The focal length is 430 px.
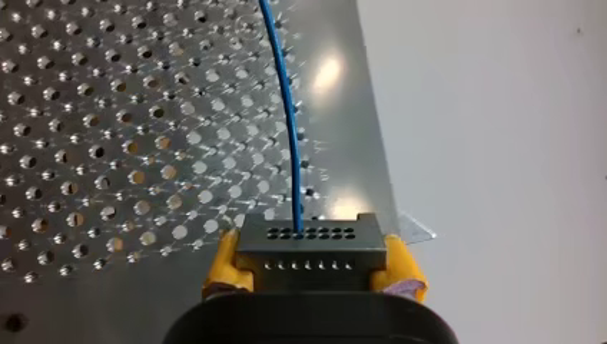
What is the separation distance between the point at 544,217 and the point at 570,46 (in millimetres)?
150

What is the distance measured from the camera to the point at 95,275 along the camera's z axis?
27.0 centimetres

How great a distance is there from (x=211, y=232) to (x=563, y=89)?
1.036 feet

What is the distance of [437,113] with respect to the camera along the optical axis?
0.34 metres

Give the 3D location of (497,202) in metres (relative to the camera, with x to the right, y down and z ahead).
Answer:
(0.156, 0.015, 0.351)

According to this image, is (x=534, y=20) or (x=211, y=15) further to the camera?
(x=534, y=20)

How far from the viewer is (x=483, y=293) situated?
345mm

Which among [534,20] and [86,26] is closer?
[86,26]

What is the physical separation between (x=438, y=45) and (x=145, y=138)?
23.5cm

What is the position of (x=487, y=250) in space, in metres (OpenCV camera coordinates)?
(0.146, 0.053, 0.347)

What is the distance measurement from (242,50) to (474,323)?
0.27m

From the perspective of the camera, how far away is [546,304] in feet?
1.18

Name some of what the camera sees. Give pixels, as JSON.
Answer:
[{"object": "rigid grey multi-pin connector", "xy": [309, 247]}]

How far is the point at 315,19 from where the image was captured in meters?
0.31

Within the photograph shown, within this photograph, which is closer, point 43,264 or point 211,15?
point 43,264

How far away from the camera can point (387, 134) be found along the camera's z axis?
333mm

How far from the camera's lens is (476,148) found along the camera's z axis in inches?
13.74

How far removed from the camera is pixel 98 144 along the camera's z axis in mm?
275
